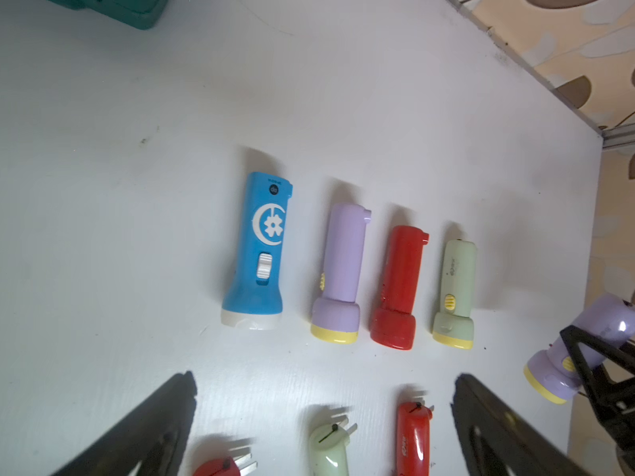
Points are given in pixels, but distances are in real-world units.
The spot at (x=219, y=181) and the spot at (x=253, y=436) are 219 millimetres apart.
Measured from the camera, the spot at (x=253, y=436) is 247 millimetres away.
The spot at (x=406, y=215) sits 319 millimetres from the camera.
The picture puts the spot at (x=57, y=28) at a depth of 182 millimetres.
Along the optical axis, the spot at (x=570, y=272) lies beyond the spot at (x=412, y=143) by 185 millimetres.
